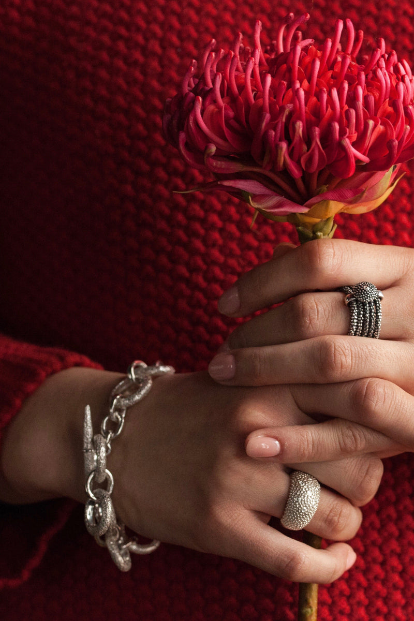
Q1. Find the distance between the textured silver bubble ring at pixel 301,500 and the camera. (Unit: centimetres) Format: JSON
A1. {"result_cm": 31.8}

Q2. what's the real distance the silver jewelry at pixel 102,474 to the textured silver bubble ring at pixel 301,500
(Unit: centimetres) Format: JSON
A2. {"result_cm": 8.3}

